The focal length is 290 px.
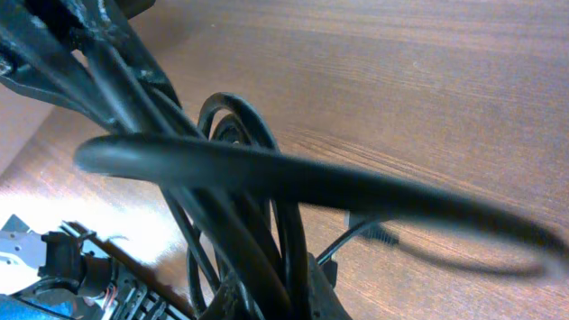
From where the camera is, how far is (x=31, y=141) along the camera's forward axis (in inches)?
31.84

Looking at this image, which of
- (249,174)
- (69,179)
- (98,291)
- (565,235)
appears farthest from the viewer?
(69,179)

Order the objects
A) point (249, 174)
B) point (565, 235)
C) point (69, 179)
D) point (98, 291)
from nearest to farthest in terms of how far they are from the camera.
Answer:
point (249, 174) → point (565, 235) → point (98, 291) → point (69, 179)

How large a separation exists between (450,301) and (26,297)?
0.543 m

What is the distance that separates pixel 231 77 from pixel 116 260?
430 mm

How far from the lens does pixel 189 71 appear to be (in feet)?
2.354

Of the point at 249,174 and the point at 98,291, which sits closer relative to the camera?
the point at 249,174

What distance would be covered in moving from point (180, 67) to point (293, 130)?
38.2 cm

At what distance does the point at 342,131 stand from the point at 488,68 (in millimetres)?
259

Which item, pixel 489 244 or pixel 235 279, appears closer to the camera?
pixel 235 279

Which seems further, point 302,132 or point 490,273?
point 302,132

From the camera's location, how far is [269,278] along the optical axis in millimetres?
69

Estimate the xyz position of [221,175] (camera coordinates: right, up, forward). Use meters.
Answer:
(-0.011, -0.003, 0.053)

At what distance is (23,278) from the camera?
0.361 metres

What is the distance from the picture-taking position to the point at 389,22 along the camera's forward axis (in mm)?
588

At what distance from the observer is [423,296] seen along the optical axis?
1.236 ft

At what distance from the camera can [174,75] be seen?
2.400ft

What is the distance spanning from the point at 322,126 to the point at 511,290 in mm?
350

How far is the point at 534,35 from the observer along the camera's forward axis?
0.481 metres

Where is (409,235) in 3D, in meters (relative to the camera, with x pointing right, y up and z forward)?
(0.177, -0.107, 0.412)

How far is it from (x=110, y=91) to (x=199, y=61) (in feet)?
2.348

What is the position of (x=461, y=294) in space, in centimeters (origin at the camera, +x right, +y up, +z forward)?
(22.2, -16.9, 36.6)

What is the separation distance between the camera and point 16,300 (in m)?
0.372
